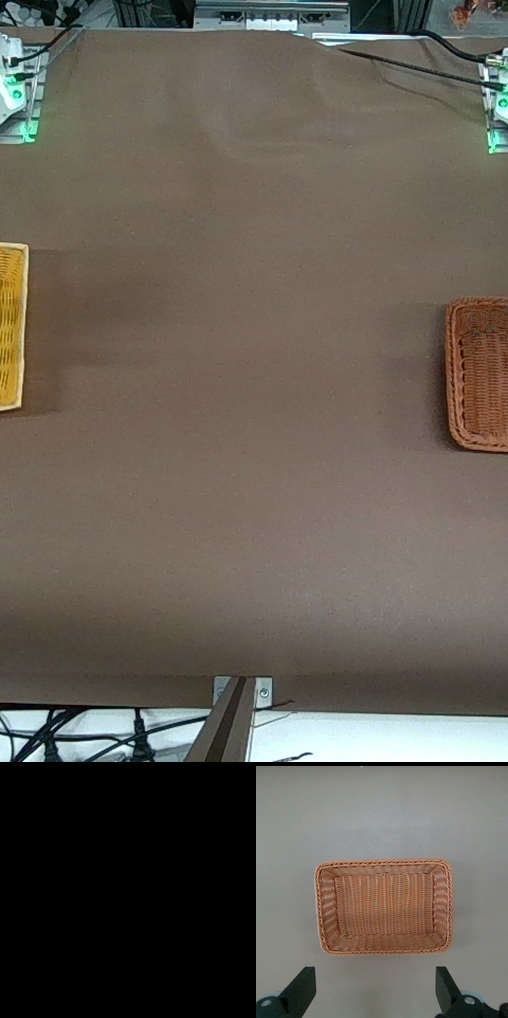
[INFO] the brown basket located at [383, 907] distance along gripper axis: 16.1 inches
